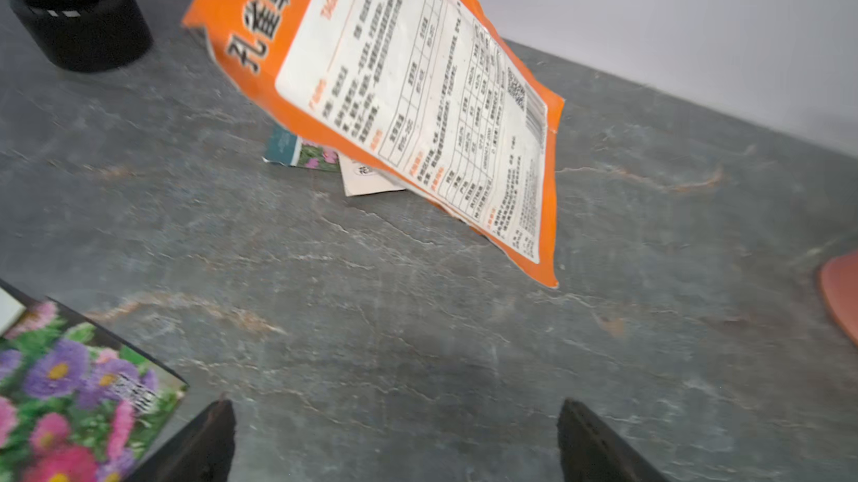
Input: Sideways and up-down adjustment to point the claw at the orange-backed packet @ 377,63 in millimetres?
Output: 6 left, 81 up
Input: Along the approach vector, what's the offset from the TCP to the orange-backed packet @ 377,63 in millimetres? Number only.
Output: 67
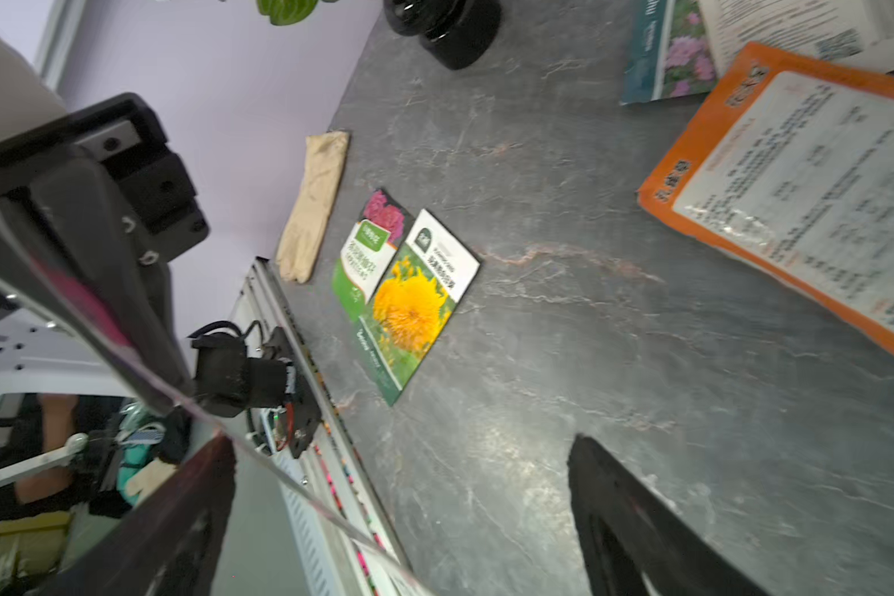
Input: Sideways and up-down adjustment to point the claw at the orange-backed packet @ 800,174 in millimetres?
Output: 222 right, 25 up
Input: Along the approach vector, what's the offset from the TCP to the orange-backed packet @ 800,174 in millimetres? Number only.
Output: 146
